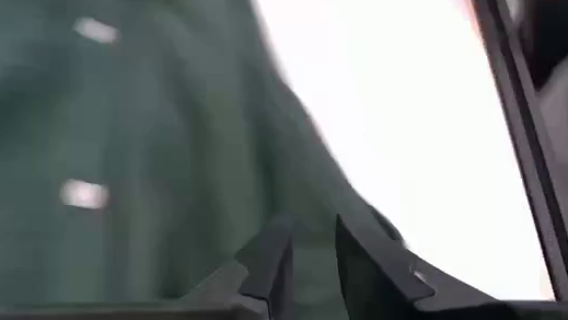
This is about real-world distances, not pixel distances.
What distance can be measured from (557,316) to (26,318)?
53 mm

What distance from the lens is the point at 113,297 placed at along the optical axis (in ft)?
0.46

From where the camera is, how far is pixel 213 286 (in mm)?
63

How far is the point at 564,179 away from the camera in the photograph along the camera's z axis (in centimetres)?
20.6

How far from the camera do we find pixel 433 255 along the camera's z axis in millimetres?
186

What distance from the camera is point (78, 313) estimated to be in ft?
0.11

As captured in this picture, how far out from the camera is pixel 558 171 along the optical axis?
207 millimetres

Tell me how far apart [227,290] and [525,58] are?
251mm

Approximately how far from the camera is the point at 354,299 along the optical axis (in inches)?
3.34

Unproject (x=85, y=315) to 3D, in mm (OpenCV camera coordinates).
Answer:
(-20, 15, 35)

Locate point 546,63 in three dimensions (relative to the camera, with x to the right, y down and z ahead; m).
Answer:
(0.167, -0.062, 0.227)

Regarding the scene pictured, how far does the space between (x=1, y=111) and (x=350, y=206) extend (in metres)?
0.17

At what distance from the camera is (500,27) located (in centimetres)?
23.8

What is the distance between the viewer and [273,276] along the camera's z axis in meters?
0.07

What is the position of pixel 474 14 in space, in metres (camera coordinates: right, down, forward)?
(0.129, -0.098, 0.242)
